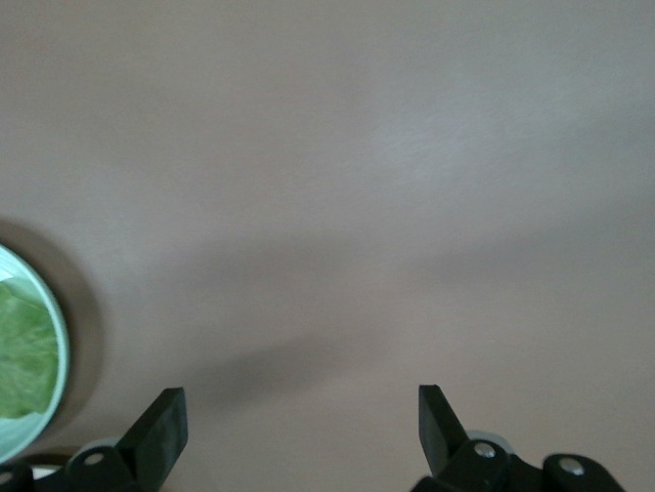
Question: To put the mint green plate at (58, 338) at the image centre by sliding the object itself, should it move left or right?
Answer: right

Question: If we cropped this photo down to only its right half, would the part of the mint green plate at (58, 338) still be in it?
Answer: no

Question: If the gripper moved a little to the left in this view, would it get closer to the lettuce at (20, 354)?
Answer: yes

